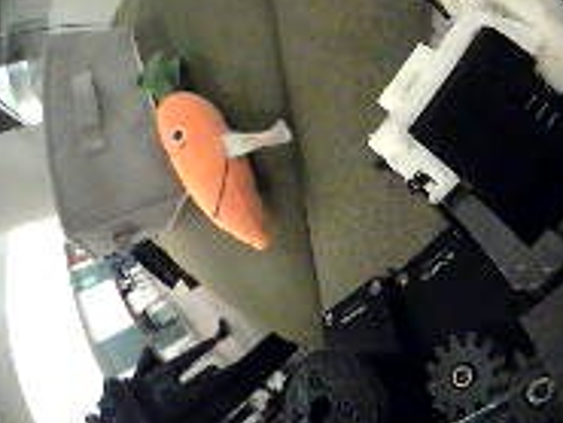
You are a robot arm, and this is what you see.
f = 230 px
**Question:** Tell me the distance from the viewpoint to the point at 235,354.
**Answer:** 259.8 centimetres

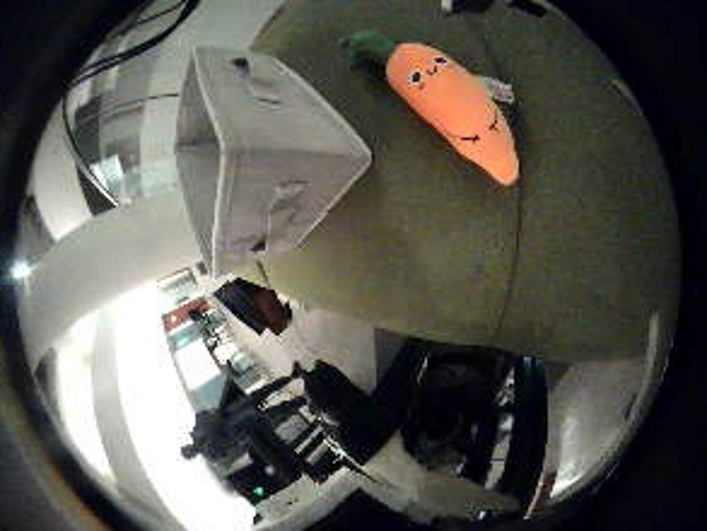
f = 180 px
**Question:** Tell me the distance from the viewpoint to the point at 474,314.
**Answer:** 20.8 centimetres

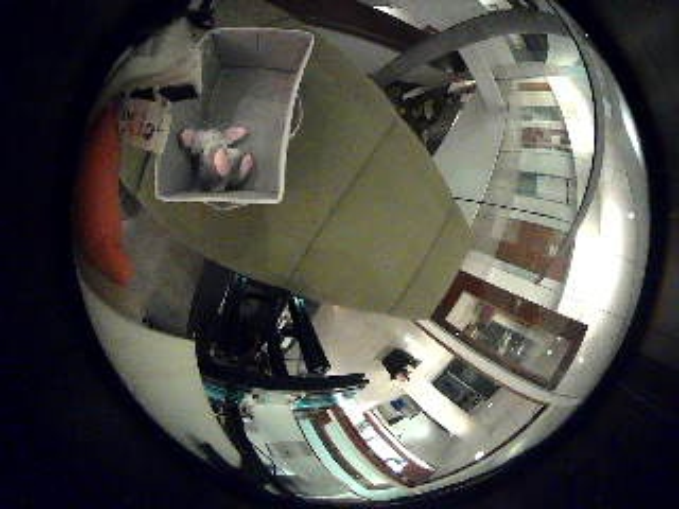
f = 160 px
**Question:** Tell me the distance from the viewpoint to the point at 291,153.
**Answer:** 38.1 centimetres

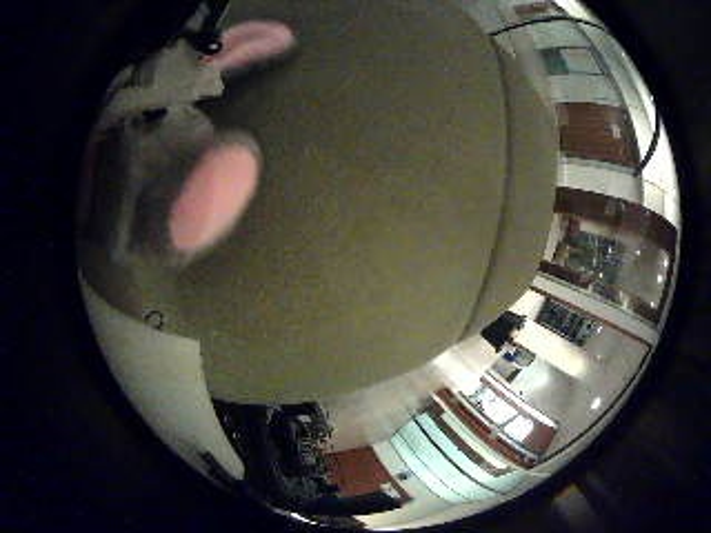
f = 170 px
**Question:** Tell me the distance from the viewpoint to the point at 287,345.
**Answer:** 12.9 centimetres

